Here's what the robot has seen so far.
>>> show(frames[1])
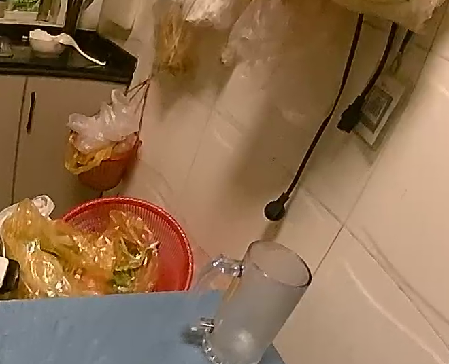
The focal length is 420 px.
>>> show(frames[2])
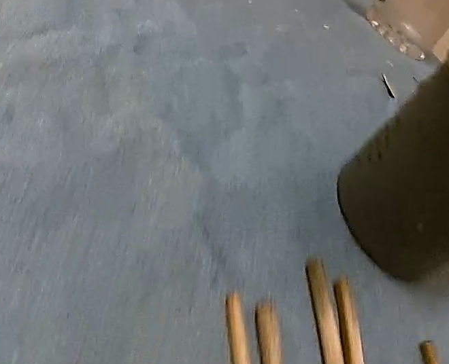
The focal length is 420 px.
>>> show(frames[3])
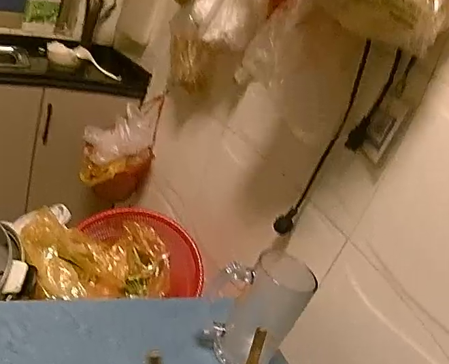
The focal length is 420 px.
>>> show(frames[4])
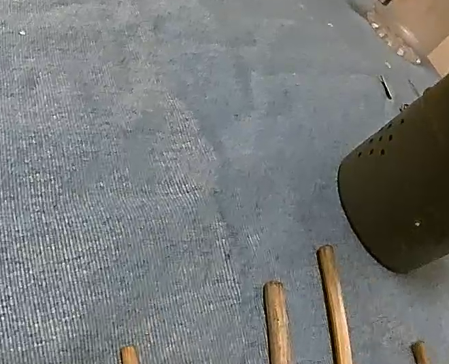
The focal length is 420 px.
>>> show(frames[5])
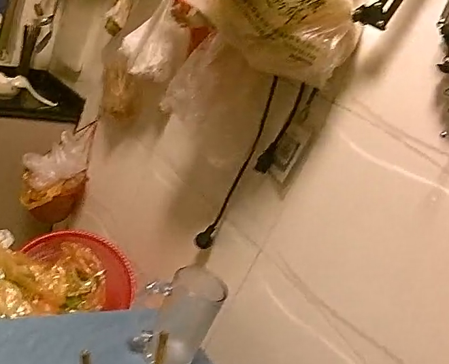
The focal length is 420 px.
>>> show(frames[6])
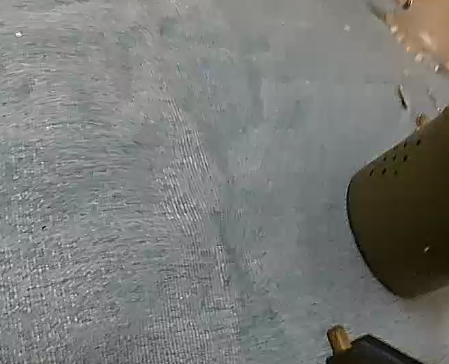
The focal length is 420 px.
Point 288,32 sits 0.3 meters from the camera.
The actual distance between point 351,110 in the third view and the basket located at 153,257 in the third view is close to 0.6 meters.
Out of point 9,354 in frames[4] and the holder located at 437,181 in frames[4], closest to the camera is point 9,354 in frames[4].
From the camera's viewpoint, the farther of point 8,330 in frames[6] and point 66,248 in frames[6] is point 66,248 in frames[6].
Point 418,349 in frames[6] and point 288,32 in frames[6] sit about 0.2 meters from each other.
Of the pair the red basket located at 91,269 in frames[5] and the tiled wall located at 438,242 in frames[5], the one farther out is the red basket.
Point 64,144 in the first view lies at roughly 1.3 meters from the camera.
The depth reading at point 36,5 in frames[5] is 1.6 meters.
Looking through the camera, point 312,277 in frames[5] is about 0.7 meters away.
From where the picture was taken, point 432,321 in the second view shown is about 0.2 meters away.
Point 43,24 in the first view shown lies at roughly 1.6 meters from the camera.
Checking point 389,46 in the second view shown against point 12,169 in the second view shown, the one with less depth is point 12,169 in the second view shown.
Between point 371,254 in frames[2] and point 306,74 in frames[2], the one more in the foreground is point 371,254 in frames[2].
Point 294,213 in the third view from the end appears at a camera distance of 0.2 meters.
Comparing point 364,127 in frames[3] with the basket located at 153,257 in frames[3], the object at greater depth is the basket located at 153,257 in frames[3].
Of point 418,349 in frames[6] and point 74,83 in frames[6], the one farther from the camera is point 418,349 in frames[6].
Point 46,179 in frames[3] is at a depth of 1.4 meters.
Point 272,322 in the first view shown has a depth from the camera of 0.4 meters.
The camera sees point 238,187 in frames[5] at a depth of 0.8 meters.
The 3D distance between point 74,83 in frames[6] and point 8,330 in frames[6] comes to 0.1 meters.
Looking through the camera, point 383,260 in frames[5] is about 0.6 meters away.
